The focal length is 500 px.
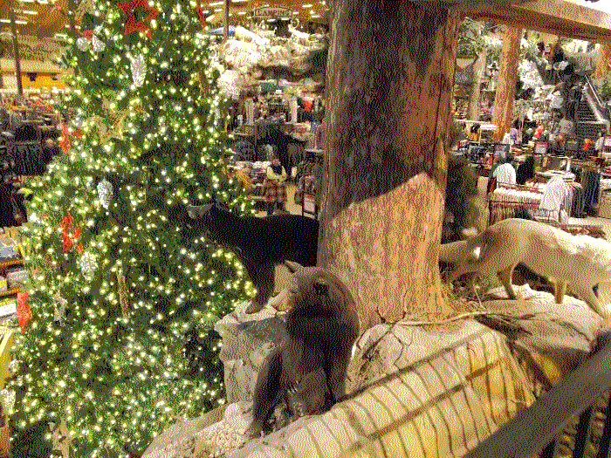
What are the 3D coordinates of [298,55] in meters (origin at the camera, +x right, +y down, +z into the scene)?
(-0.06, -1.60, 4.64)

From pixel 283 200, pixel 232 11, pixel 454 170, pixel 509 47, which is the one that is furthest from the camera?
pixel 232 11

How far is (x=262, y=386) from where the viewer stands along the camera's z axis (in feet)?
6.82

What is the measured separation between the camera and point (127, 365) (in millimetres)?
3393

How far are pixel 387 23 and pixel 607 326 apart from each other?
1718mm

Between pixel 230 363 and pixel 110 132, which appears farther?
pixel 110 132

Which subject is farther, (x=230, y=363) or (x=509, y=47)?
(x=509, y=47)

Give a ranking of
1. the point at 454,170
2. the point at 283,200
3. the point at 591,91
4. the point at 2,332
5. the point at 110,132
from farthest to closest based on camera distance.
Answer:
the point at 591,91
the point at 283,200
the point at 2,332
the point at 110,132
the point at 454,170

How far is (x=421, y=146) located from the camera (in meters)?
2.20

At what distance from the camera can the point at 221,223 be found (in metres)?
2.94

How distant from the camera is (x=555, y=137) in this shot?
10.5 metres

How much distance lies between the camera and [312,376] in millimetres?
1881

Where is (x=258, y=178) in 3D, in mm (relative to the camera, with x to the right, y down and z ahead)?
(-724, -784, 7824)

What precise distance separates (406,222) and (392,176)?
0.23 metres

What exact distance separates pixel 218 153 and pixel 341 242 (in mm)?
1515

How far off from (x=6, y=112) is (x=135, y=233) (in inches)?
442

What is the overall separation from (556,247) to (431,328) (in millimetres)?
697

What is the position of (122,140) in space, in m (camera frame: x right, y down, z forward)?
(-1.13, -0.55, 3.12)

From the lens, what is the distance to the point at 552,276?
95.9 inches

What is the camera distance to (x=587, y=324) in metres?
2.53

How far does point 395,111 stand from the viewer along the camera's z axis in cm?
212

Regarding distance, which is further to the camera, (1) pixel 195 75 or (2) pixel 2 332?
(2) pixel 2 332

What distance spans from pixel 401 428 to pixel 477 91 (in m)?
11.7
